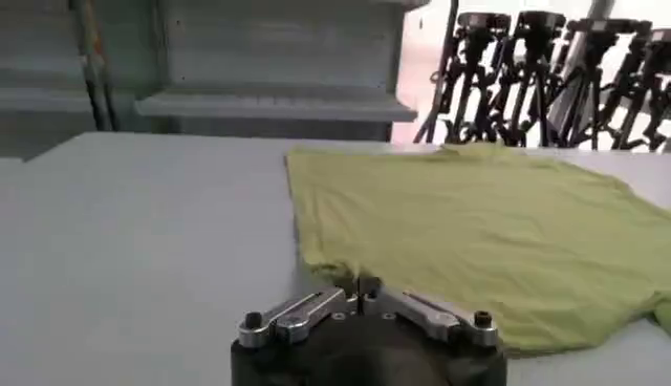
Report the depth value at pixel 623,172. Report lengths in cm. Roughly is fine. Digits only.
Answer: 61
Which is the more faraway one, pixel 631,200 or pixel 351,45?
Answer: pixel 351,45
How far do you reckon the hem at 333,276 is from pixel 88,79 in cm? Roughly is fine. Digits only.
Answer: 97
